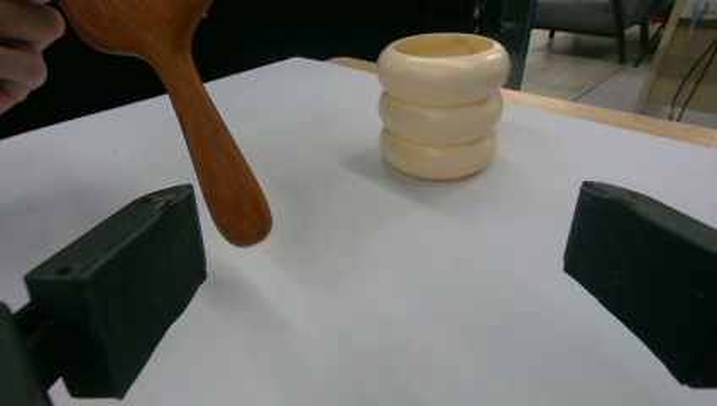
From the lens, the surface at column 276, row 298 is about 22 cm away.
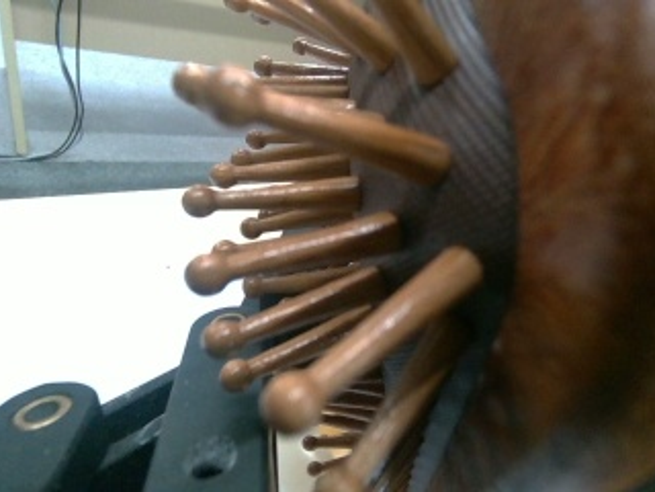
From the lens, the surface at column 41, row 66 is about 125 cm away.
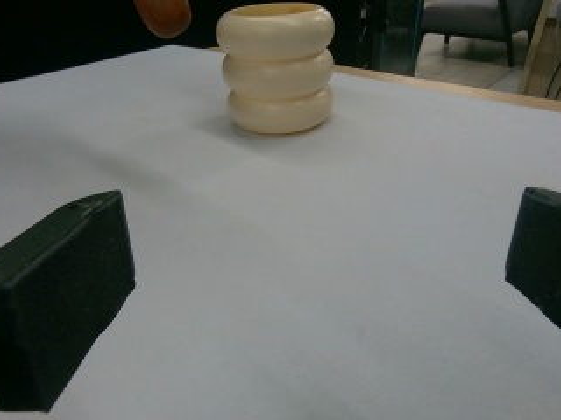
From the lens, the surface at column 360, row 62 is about 164 cm away.
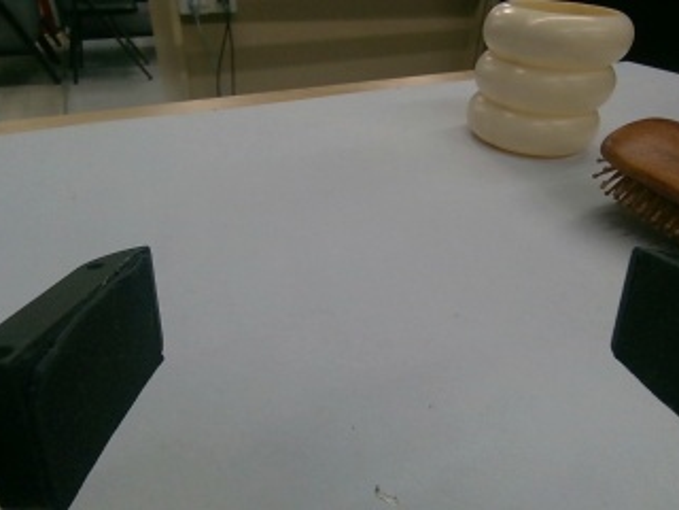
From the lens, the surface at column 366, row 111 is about 43 cm away.
